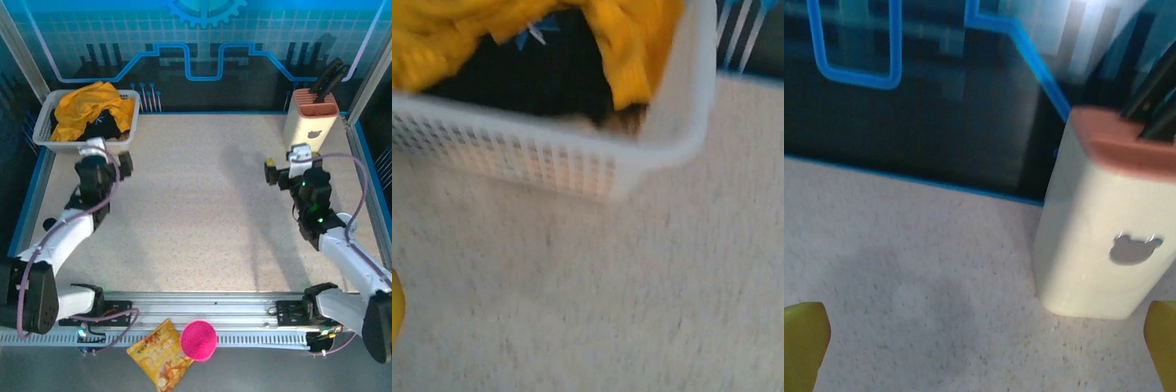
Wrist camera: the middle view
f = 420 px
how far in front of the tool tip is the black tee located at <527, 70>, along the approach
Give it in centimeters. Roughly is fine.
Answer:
24 centimeters more.
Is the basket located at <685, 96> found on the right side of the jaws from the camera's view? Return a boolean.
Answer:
True
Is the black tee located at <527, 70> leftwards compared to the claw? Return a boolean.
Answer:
True
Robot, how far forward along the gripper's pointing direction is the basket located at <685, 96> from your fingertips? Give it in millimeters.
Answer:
It's 204 millimeters.
